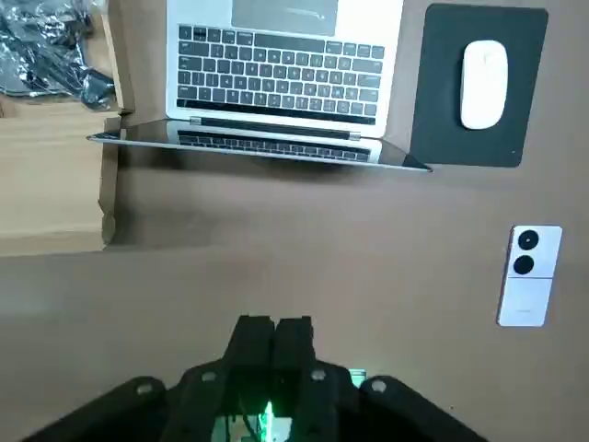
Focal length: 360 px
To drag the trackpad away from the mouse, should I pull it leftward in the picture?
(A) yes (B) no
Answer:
(A) yes
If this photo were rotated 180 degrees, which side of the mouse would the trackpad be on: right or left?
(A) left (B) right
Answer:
(B) right
